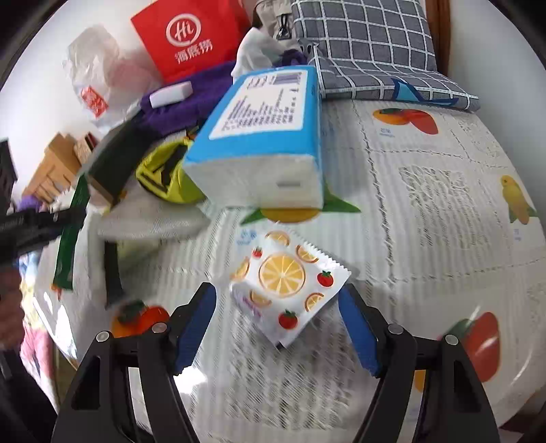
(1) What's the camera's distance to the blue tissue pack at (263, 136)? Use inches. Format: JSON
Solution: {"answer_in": 4.6}
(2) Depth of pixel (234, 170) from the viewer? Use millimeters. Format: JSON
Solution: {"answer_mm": 125}
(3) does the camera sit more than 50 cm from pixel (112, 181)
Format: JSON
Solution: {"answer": false}
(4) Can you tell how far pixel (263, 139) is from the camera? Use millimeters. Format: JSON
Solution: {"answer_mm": 115}
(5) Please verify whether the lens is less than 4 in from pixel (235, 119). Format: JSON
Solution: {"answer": false}
